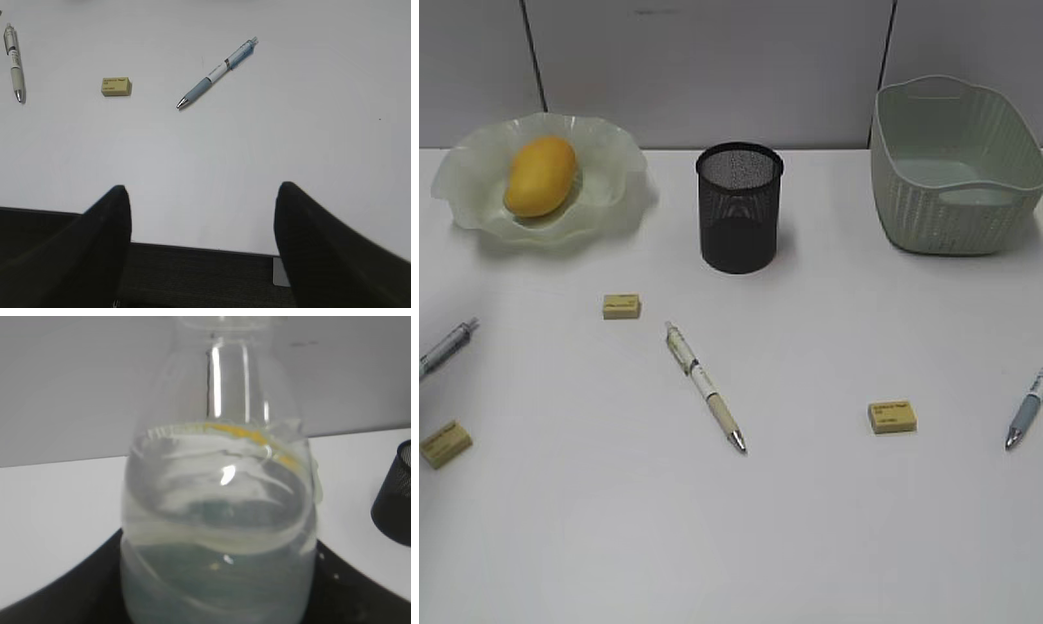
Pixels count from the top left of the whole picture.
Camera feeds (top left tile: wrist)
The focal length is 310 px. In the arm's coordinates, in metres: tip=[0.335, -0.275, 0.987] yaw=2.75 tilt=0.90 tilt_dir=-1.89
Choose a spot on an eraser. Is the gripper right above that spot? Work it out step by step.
Eraser: at (117, 86)
Where the gripper would land: (229, 292)
Offset right in the image ≈ -0.117 m
Offset up in the image ≈ 0.206 m
Image right, in the arm's axes = (cos(yaw), sin(yaw)) = (cos(2.75), sin(2.75)) = (-0.924, 0.382)
Image up, in the arm's axes = (-sin(yaw), cos(yaw)) = (-0.382, -0.924)
Move = offset right × image right + offset up × image up = -0.117 × (-0.924, 0.382) + 0.206 × (-0.382, -0.924) = (0.029, -0.235) m
Goal = tip + move = (0.335, -0.275) + (0.029, -0.235) = (0.364, -0.510) m
Distance to move = √(0.029² + (-0.235)²) = 0.237 m
Lined up (within 0.02 m)? 0.237 ≥ 0.02, so no
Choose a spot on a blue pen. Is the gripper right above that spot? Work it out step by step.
Blue pen: at (218, 71)
Where the gripper would land: (229, 292)
Offset right in the image ≈ 0.007 m (measured parallel to the ground, though from here the point appears left of the landing spot)
Offset up in the image ≈ 0.222 m
Image right, in the arm's axes = (cos(yaw), sin(yaw)) = (cos(2.75), sin(2.75)) = (-0.924, 0.382)
Image up, in the arm's axes = (-sin(yaw), cos(yaw)) = (-0.382, -0.924)
Move = offset right × image right + offset up × image up = 0.007 × (-0.924, 0.382) + 0.222 × (-0.382, -0.924) = (-0.091, -0.202) m
Goal = tip + move = (0.335, -0.275) + (-0.091, -0.202) = (0.244, -0.477) m
Distance to move = √((-0.091)² + (-0.202)²) = 0.222 m
Lined up (within 0.02 m)? 0.222 ≥ 0.02, so no
